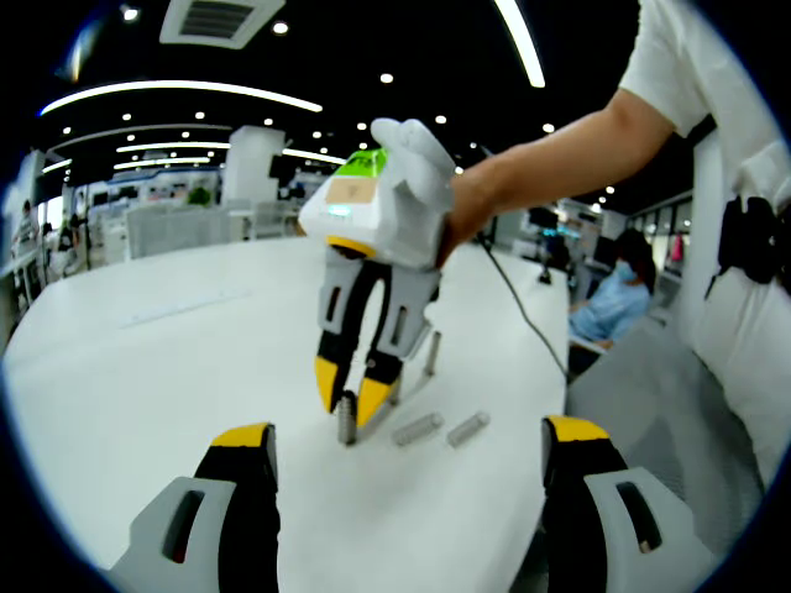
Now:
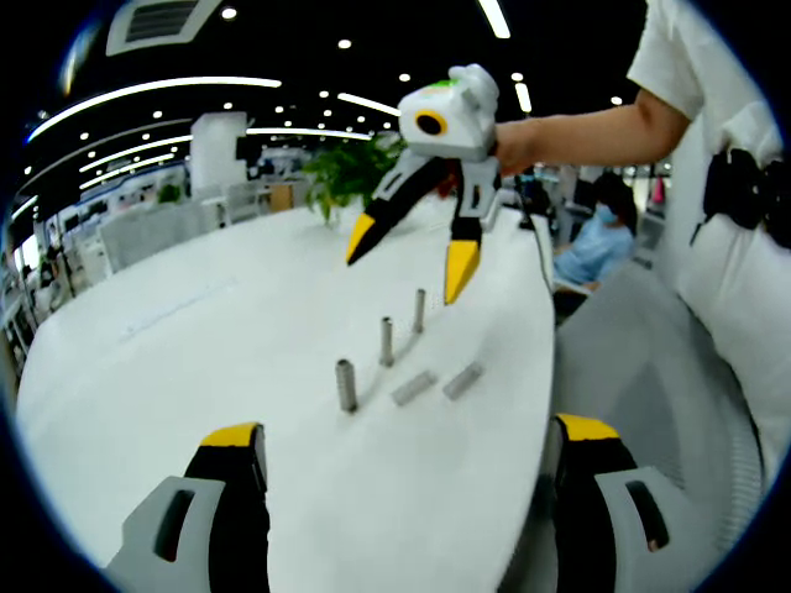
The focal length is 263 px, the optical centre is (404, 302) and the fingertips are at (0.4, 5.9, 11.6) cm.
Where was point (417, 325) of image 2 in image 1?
[428, 368]
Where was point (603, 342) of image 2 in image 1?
[614, 400]
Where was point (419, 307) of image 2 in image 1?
[433, 350]
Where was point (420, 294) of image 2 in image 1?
[436, 337]
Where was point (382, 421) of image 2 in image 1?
[381, 461]
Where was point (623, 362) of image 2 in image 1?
[633, 420]
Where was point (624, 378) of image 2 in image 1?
[633, 436]
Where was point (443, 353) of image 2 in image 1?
[450, 399]
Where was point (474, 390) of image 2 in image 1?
[478, 439]
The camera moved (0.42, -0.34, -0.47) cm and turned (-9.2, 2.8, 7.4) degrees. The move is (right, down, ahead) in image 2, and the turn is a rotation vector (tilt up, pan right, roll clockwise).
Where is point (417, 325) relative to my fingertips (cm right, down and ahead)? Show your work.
Match in image 1: (428, 368)
Lens distortion: small
Corrected for the turn = (428, 368) rotated by (9.2, -2.8, -7.4) degrees = (420, 322)
Parallax in x = 420 - 417 = 3 px, too small to triangulate
Estimated depth ≈ 34.1 cm
Right of the camera = (x - centre x) × depth / focal length = (417 - 404) × 34.1 / 263 = 1.7 cm
Down from the camera = (y - centre y) × depth / focal length = (325 - 302) × 34.1 / 263 = 3.0 cm
From the fingertips = (right, down, depth) - fingertips = (1.7, 3.0, 34.1) - (0.4, 5.9, 11.6) = (1.3, -2.9, 22.5) cm
Between the fingers? no
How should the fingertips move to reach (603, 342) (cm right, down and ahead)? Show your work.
Match in image 1: (614, 400)
Lens distortion: too large to triangulate
Estimated depth ≈ 24.6 cm
Right of the camera ≈ 23.9 cm
Down from the camera ≈ 4.9 cm
From the fingertips = (right, down, depth) - fingertips = (23.9, 4.9, 24.6) - (0.4, 5.9, 11.6) = (23.5, -1.0, 13.0) cm
Between the fingers? no
